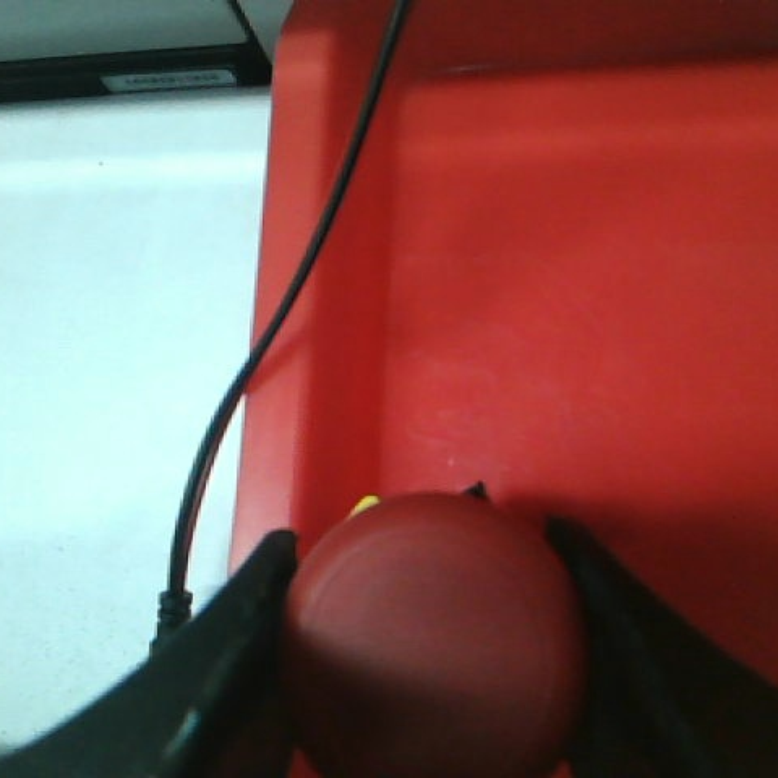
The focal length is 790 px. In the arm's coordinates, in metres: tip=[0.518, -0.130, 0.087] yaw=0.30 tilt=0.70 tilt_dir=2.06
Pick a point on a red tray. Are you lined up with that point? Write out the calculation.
Red tray: at (679, 324)
Spot straight below the gripper: (431, 586)
Offset right in the picture ≈ 0.051 m
Offset up in the picture ≈ 0.059 m
Picture right, in the arm's axes = (cos(yaw), sin(yaw)) = (cos(0.30), sin(0.30)) = (0.955, 0.296)
Picture up, in the arm's axes = (-sin(yaw), cos(yaw)) = (-0.296, 0.955)
Move = offset right × picture right + offset up × picture up = 0.051 × (0.955, 0.296) + 0.059 × (-0.296, 0.955) = (0.031, 0.071) m
Goal = tip + move = (0.518, -0.130) + (0.031, 0.071) = (0.549, -0.059) m
Distance to move = √(0.031² + 0.071²) = 0.077 m
Lined up (within 0.02 m)? 0.077 ≥ 0.02, so no
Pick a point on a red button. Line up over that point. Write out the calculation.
Red button: at (435, 632)
Spot straight below the gripper: (431, 586)
Offset right in the picture ≈ 0.004 m
Offset up in the picture ≈ -0.007 m
Picture right, in the arm's axes = (cos(yaw), sin(yaw)) = (cos(0.30), sin(0.30)) = (0.955, 0.296)
Picture up, in the arm's axes = (-sin(yaw), cos(yaw)) = (-0.296, 0.955)
Move = offset right × picture right + offset up × picture up = 0.004 × (0.955, 0.296) + (-0.007) × (-0.296, 0.955) = (0.006, -0.006) m
Goal = tip + move = (0.518, -0.130) + (0.006, -0.006) = (0.524, -0.136) m
Distance to move = √(0.006² + (-0.006)²) = 0.008 m
Lined up already (within 0.02 m)? 0.008 < 0.02, so yes
